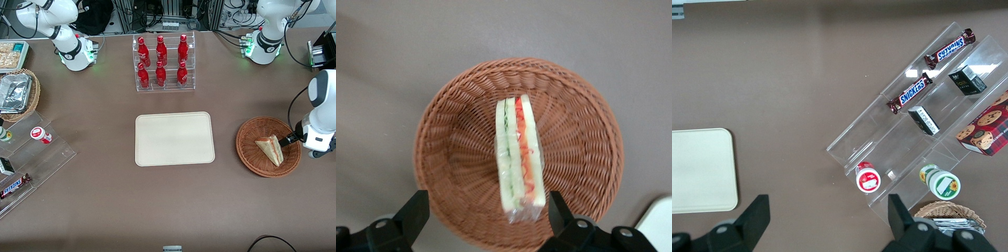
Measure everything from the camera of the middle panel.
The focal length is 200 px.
Give the depth of the sandwich at (519, 158) relative to the camera. -> 9.2 inches.
Tell me the distance from the viewpoint to point (450, 75). -> 12.5 inches.
Could you estimate how far the basket at (441, 110) is from the camera? -> 11.1 inches.
need distance the basket at (441, 110) to the sandwich at (519, 158) -> 5.1 inches.
Depth to point (384, 23), please. -> 12.0 inches.
Would you say point (355, 80) lies more than 30 inches from where the camera is? -> No.
What's the depth of point (450, 155) in this frame? -> 13.0 inches.
quick check: point (485, 238) or point (511, 158) closer to cam? -> Point (511, 158).
